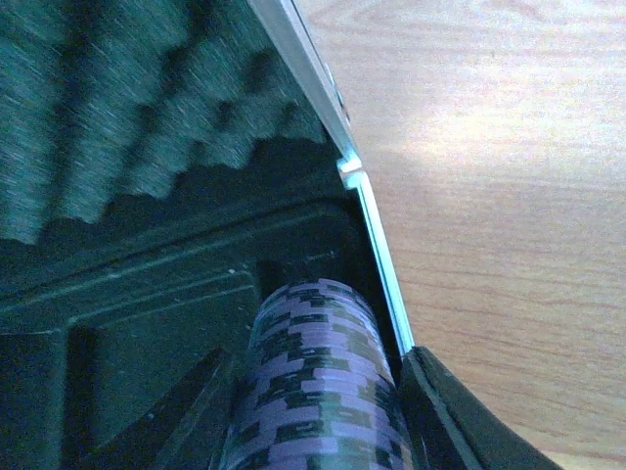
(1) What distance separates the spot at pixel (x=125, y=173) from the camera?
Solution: It's roughly 0.135 metres from the lens.
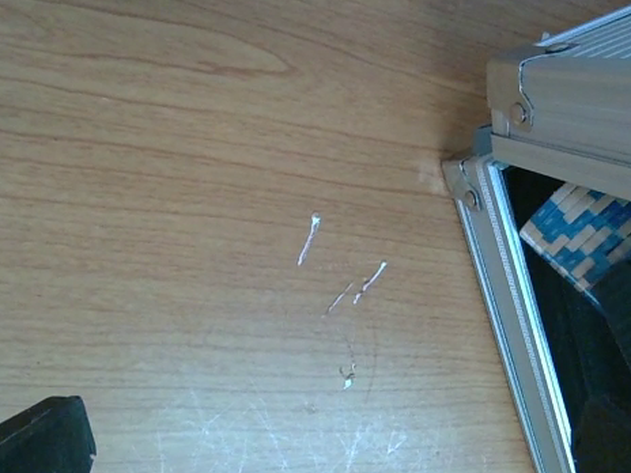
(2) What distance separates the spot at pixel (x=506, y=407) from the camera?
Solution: It's roughly 0.232 metres from the lens.
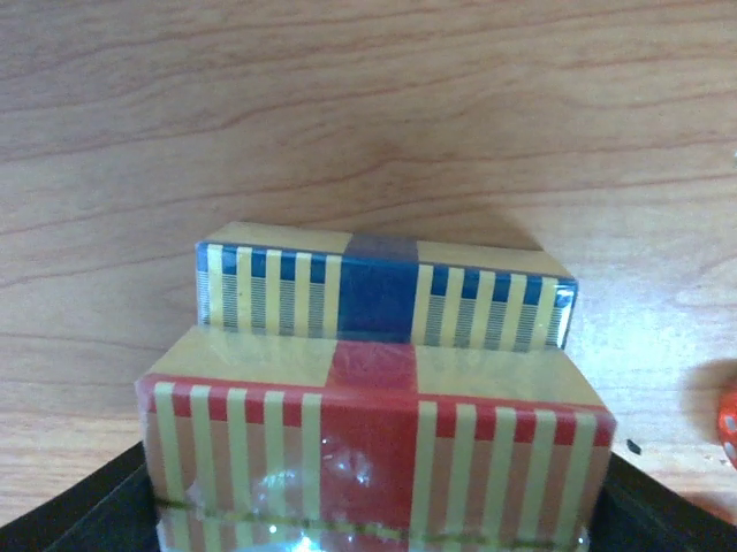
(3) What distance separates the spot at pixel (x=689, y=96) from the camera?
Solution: It's roughly 0.081 metres from the lens.
